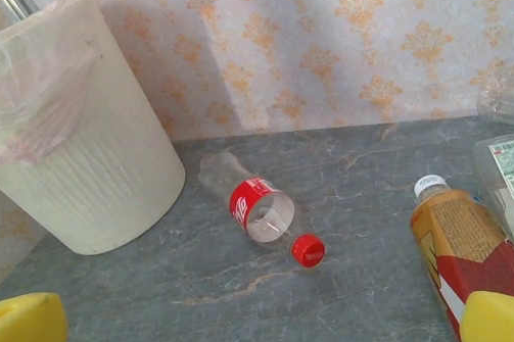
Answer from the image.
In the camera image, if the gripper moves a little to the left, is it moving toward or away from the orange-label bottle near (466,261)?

away from

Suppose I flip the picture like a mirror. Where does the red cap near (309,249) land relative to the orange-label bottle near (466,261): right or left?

right

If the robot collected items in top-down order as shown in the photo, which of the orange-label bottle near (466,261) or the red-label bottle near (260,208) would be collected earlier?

the red-label bottle

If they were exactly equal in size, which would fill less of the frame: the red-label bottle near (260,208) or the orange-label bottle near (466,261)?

the red-label bottle

